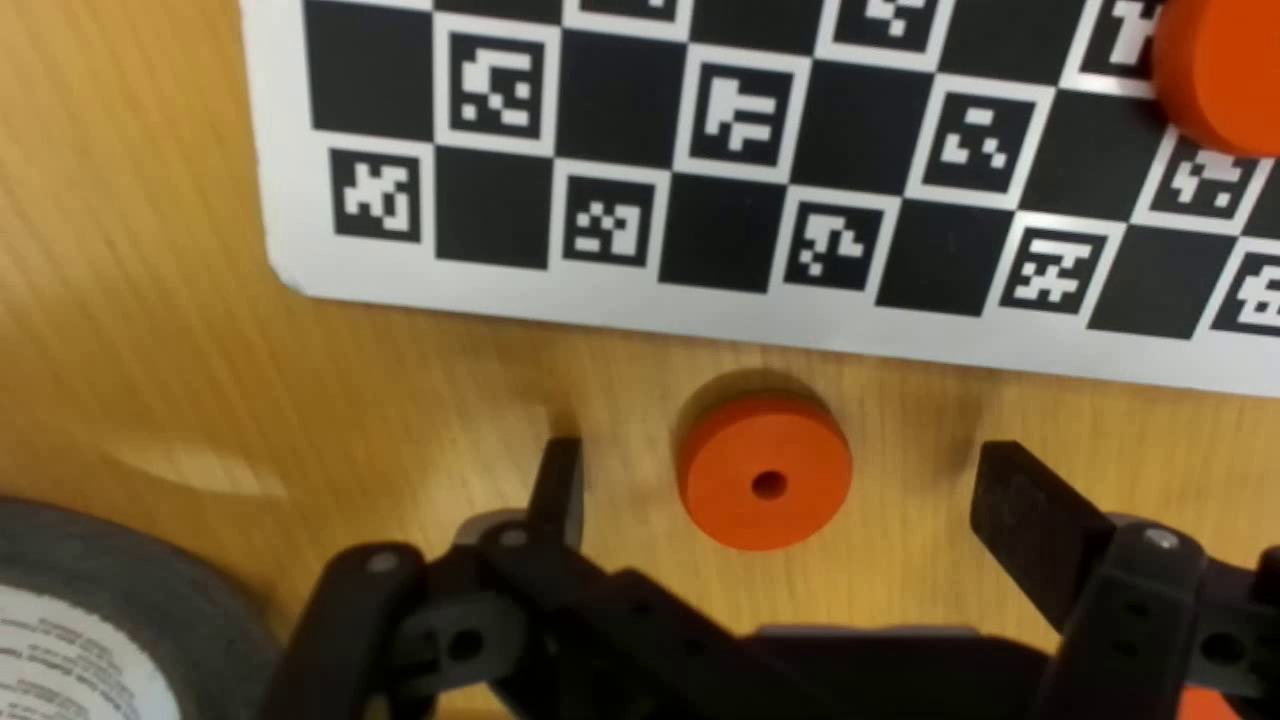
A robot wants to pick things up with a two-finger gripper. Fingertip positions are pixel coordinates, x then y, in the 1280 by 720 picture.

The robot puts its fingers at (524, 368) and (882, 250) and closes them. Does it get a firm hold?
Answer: No

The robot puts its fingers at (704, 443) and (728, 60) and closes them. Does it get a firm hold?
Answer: No

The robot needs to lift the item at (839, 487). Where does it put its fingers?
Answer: [[634, 506], [890, 415]]

